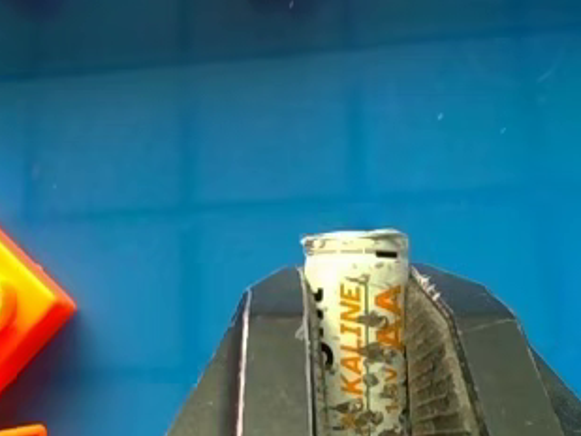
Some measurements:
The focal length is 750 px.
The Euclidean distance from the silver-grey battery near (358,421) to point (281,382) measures 2.8 centimetres.
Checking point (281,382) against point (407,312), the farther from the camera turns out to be point (407,312).
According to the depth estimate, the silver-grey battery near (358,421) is 9.6 centimetres from the camera.
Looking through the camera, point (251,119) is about 13.1 centimetres away.
